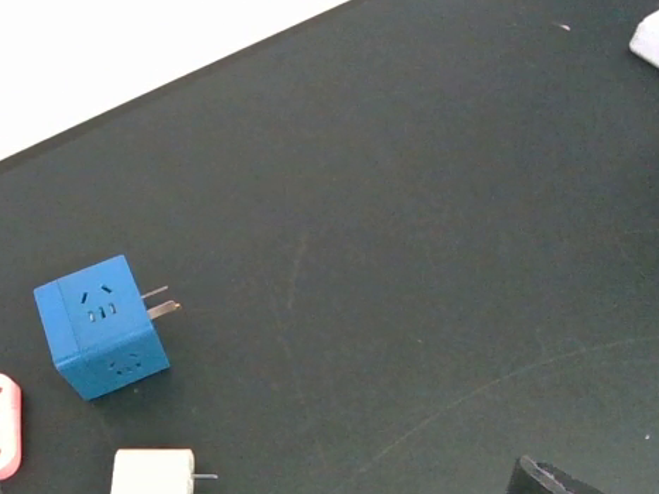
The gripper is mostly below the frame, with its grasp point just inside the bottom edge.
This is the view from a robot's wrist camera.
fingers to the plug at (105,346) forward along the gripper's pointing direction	197mm
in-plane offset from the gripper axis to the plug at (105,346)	85mm left / 87mm down
